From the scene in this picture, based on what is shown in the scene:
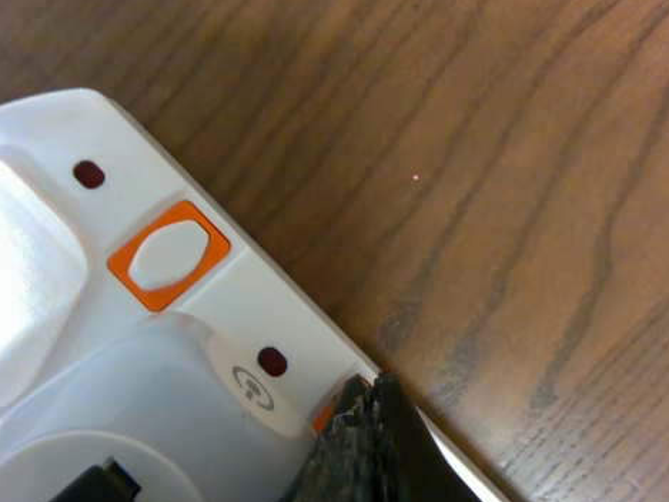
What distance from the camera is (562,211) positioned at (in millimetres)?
121

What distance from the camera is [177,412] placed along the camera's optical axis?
65 mm

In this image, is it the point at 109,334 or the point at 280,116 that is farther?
the point at 280,116

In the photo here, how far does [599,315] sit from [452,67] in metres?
0.08

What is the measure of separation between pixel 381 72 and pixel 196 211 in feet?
0.20

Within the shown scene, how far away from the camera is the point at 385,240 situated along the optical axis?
0.12m

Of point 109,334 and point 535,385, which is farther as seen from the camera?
point 535,385

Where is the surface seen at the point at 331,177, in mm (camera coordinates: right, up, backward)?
(-1, 19, -121)

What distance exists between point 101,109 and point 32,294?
0.136 ft

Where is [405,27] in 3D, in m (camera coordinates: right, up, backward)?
(0.019, 0.059, -0.121)

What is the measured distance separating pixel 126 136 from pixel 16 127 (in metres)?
0.02

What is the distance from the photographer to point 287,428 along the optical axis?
0.07 metres

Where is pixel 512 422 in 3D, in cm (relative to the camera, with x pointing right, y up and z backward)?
(4.7, -4.6, -12.1)

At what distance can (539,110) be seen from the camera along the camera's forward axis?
121mm

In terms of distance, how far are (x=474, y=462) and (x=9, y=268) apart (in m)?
0.12

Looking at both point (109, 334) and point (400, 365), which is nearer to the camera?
point (109, 334)

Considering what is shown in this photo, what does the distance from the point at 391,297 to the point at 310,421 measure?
3.9 centimetres

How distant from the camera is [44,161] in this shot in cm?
9.5

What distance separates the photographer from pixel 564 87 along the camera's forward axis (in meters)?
0.12

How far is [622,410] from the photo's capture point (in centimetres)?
12.1

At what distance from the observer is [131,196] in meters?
0.10
